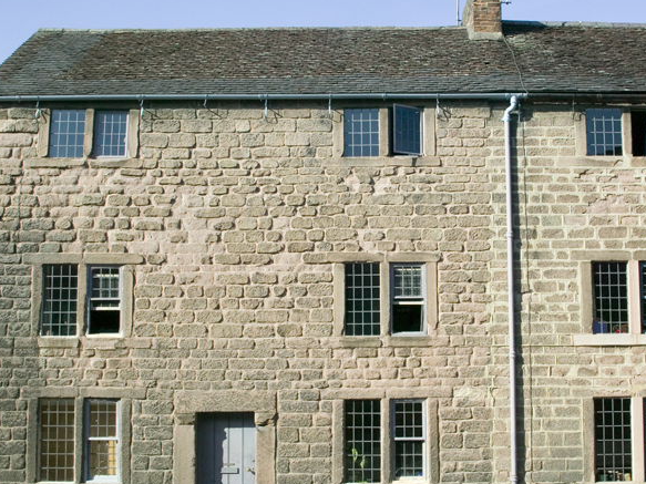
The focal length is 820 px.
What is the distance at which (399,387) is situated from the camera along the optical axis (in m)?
13.3

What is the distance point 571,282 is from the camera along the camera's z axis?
13299 mm

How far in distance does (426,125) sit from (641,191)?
3.79m

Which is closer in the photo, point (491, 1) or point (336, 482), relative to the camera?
point (336, 482)

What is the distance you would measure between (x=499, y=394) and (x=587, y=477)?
1948 mm

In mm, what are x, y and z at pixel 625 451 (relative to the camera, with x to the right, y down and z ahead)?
(4962, 3439, 13002)

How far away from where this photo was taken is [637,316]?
13188 millimetres

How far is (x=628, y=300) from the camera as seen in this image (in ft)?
43.6

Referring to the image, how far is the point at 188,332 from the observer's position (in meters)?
13.6

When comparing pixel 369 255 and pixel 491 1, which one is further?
pixel 491 1

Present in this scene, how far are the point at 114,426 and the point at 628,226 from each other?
915 cm

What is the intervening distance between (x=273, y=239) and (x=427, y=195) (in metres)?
2.67

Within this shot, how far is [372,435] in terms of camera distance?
13300mm

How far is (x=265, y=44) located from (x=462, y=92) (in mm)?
4549

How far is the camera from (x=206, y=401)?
13.4 metres

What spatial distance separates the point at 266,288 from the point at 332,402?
2169 millimetres

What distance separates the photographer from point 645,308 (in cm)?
1333

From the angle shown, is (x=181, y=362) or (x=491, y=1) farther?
(x=491, y=1)

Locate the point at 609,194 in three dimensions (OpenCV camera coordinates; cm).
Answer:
(482, -81, 1349)

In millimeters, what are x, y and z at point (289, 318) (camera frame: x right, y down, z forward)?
(-542, 1259, 13560)

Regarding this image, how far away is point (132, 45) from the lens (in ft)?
54.7
